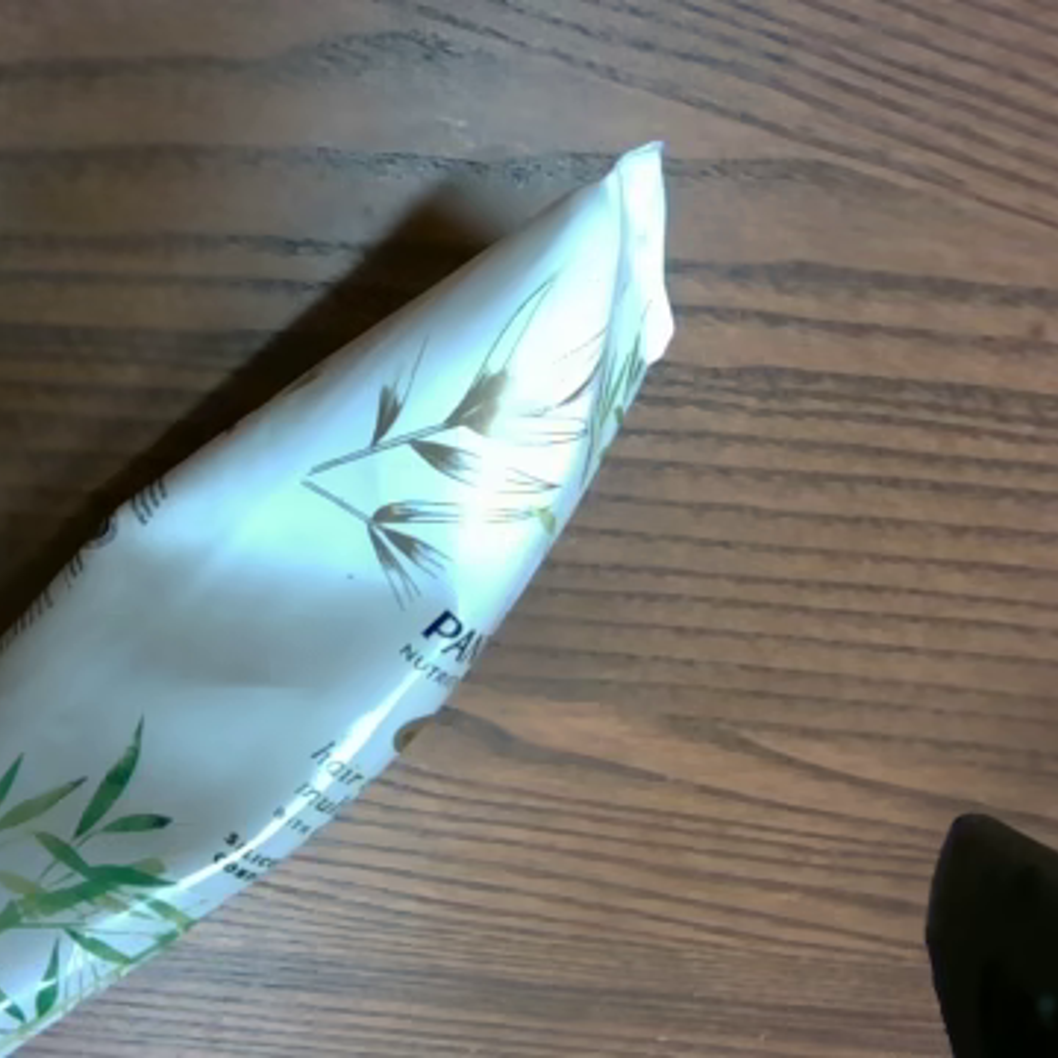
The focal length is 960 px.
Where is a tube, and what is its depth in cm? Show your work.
Position in the image: (324, 615)
Endpoints: (171, 474), (405, 746)
Apparent size = sqrt((405 - 171)^2 + (746 - 474)^2) = 359 px
Actual size: about 5.7 cm
Depth = focal length * actual size / apparent size = 960 * 5.7 / 359 = 15.2 cm
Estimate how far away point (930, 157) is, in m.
0.188
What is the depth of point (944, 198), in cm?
19.1
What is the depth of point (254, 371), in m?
0.178
